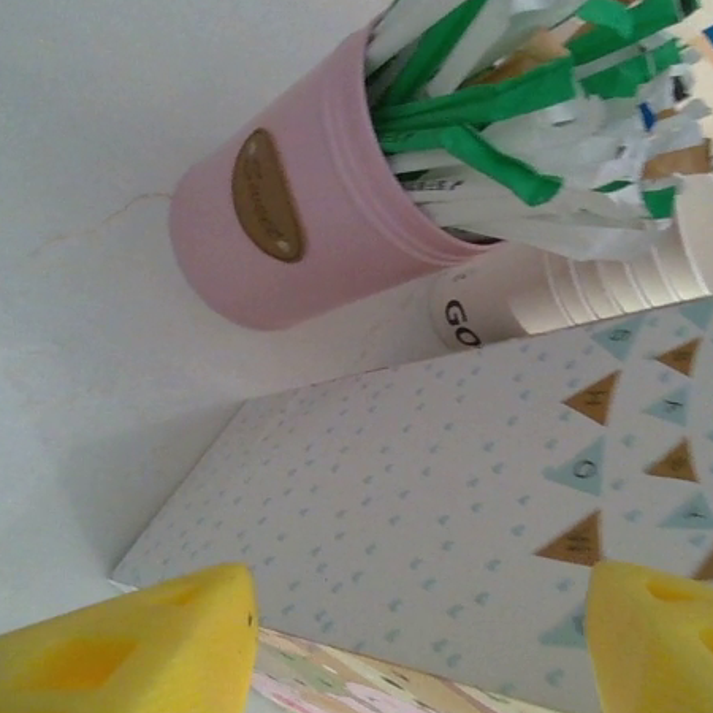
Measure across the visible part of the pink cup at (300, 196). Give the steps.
True size ≈ 9.0 cm
Edge pixels: (258, 116), (355, 298)
Apparent size = √((355 − 258)² + (298 − 116)²) = 206 px
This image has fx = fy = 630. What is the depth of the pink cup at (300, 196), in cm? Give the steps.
Distance = focal length × true size / apparent size = 630 × 9.0 / 206 = 27.5 cm
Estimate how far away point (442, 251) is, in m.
0.247
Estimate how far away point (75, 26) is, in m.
0.306
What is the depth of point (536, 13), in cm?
18.6
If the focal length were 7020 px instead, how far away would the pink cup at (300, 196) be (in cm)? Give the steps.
Distance = focal length × true size / apparent size = 7020 × 9.0 / 206 = 306.7 cm
